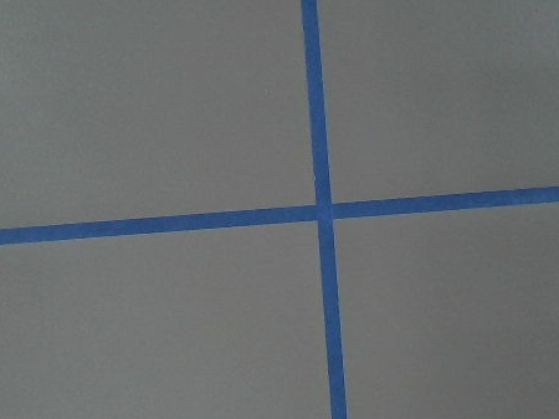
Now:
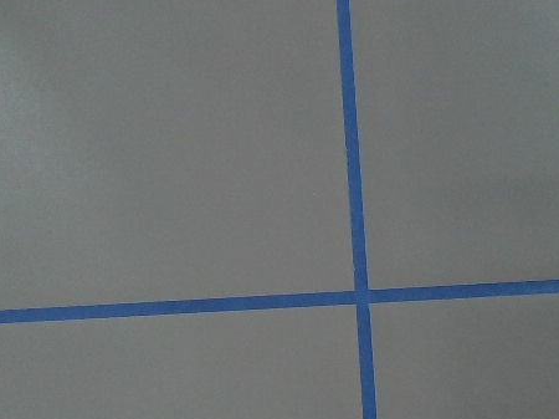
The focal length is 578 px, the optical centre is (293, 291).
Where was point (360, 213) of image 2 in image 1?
[321, 111]
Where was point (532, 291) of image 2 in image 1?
[520, 201]
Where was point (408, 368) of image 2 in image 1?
[377, 293]
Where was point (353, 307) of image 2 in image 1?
[314, 224]
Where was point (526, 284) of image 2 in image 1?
[513, 192]
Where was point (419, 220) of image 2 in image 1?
[390, 119]
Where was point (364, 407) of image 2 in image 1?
[327, 338]
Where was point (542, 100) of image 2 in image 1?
out of view
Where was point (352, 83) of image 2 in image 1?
out of view
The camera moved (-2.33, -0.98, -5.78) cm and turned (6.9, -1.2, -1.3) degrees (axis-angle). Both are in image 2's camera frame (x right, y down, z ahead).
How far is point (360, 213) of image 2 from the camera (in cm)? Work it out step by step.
Match in image 1: (321, 111)
Lens distortion: small
With the camera's turn undone = (321, 111) rotated by (-6.9, 1.2, 1.3) degrees = (335, 186)
Parallax in y = 186 − 213 = -27 px
Pixels from centre = 186 − 291 = -105 px
Depth = (focal length × move down − pixels from centre × move ahead) ÷ parallax = (578 × (-0.98) − (-105) × (-5.78)) ÷ (-27) = (-566.44 − 606.9) ÷ (-27) = -1173.34 ÷ (-27) = 43.5 cm
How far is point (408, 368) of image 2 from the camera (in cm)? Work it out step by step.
Match in image 1: (377, 293)
Lens distortion: small
With the camera's turn undone = (377, 293) rotated by (-6.9, 1.2, 1.3) degrees = (389, 365)
Parallax in x = 389 − 408 = -19 px
Pixels from centre = 389 − 293 = 96 px
Depth = (focal length × move right − pixels from centre × move ahead) ÷ parallax = (578 × (-2.33) − 96 × (-5.78)) ÷ (-19) = (-1346.74 − (-554.88)) ÷ (-19) = -791.86 ÷ (-19) = 41.7 cm
